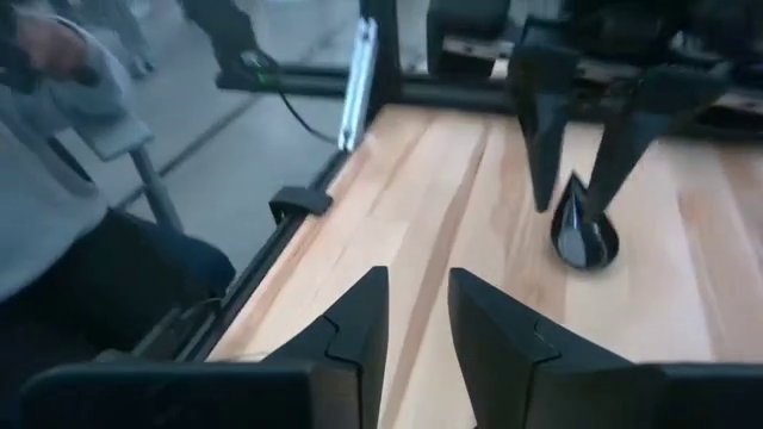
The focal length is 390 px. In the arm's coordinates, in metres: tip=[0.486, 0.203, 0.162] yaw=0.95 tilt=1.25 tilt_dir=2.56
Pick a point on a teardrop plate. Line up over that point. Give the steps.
Teardrop plate: at (583, 236)
Where the gripper would land: below the picture
Gap right in the picture ≈ 0.137 m
Gap up in the picture ≈ 0.159 m
Picture right, in the arm's axes = (cos(yaw), sin(yaw)) = (cos(0.95), sin(0.95)) = (0.582, 0.813)
Picture up, in the arm's axes = (-sin(yaw), cos(yaw)) = (-0.813, 0.582)
Move = gap right × picture right + gap up × picture up = 0.137 × (0.582, 0.813) + 0.159 × (-0.813, 0.582) = (-0.050, 0.204) m
Goal = tip + move = (0.486, 0.203) + (-0.050, 0.204) = (0.436, 0.407) m
Distance to move = √((-0.050)² + 0.204²) = 0.210 m
Lined up before the move (within 0.02 m)? 0.210 ≥ 0.02, so no
